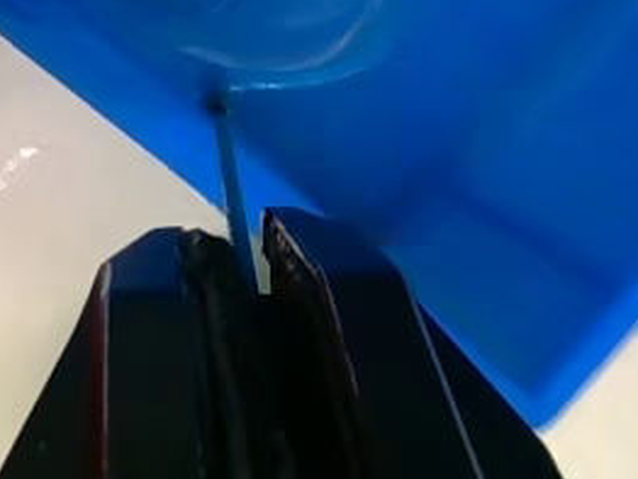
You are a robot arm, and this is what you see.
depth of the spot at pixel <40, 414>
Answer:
6.6 cm
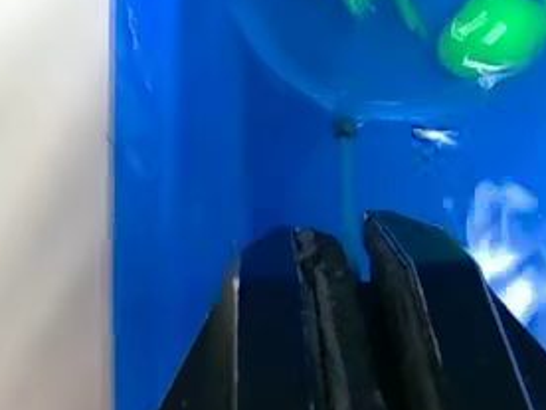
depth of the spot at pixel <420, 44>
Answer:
17.5 cm
